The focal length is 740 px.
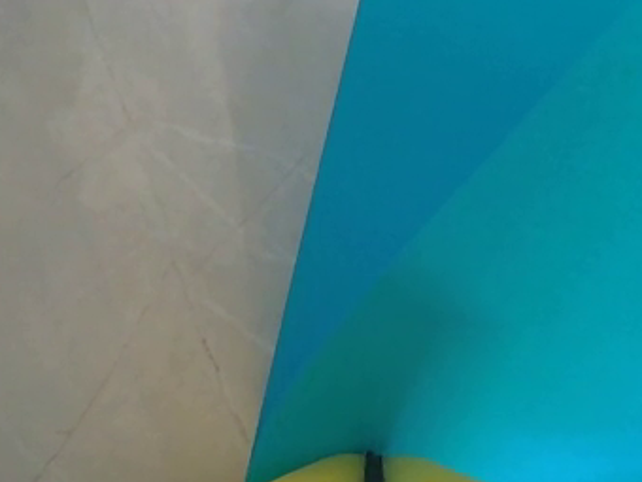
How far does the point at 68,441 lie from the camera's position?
77 millimetres

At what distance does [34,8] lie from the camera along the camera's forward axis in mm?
65

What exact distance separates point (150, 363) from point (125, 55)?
0.03 m

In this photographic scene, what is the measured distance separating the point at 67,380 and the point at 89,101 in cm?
2.7

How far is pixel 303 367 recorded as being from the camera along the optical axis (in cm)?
8.6

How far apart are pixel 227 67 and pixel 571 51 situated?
4.2 centimetres

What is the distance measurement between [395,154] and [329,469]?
3.6cm

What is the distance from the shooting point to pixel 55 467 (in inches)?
3.01

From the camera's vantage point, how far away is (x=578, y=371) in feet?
0.33

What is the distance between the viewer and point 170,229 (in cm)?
7.6

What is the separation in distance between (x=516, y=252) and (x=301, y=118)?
0.105 ft

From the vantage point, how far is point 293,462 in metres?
0.09

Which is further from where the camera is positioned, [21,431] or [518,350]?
[518,350]

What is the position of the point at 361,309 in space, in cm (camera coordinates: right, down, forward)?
(0.5, 0.8, 8.6)

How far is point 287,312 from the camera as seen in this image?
84 millimetres

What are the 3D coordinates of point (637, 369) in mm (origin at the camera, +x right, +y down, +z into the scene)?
(46, 19, 105)

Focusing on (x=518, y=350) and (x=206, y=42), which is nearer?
(x=206, y=42)

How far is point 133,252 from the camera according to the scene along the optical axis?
75 mm

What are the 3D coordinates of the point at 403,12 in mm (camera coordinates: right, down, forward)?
(9, -25, 80)

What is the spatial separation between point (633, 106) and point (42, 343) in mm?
73
